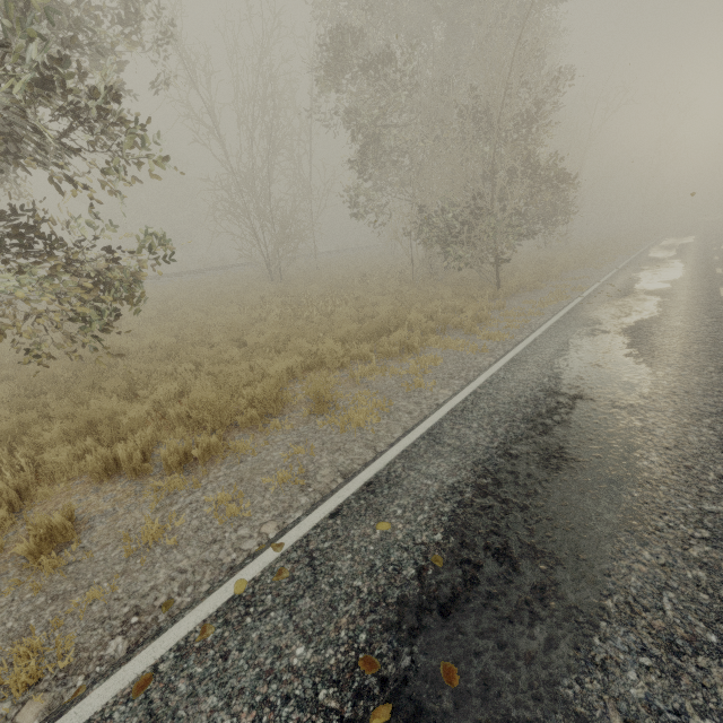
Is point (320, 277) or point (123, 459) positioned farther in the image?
point (320, 277)

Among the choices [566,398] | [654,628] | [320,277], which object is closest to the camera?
[654,628]

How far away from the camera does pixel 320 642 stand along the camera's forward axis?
260 centimetres

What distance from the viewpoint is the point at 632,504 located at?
3521mm

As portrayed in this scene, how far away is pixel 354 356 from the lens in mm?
8820

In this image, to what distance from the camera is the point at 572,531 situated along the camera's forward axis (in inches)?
129

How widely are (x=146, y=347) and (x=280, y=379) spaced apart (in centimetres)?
558

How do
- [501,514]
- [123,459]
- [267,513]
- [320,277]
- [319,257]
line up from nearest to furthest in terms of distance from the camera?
1. [501,514]
2. [267,513]
3. [123,459]
4. [320,277]
5. [319,257]

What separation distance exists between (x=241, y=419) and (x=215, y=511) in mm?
1942

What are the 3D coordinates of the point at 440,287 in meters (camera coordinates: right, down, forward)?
(3.49, -3.29, 16.06)

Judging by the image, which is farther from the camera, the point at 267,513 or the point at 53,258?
the point at 53,258

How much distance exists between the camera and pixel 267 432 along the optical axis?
226 inches

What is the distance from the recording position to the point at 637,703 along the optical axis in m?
2.11

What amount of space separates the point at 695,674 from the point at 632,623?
1.17 feet

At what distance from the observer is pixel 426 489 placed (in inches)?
159

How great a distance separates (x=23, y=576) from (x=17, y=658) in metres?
1.05

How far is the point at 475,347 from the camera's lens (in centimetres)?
875

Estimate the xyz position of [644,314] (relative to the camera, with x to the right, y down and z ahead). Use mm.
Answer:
(7596, -1258, 9703)

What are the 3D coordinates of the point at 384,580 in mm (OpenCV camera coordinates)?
(193, 1826, 3020)

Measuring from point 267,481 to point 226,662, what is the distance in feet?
7.24

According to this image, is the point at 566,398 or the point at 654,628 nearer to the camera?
the point at 654,628

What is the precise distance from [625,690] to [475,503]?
1.71 metres

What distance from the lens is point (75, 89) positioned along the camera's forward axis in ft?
15.7
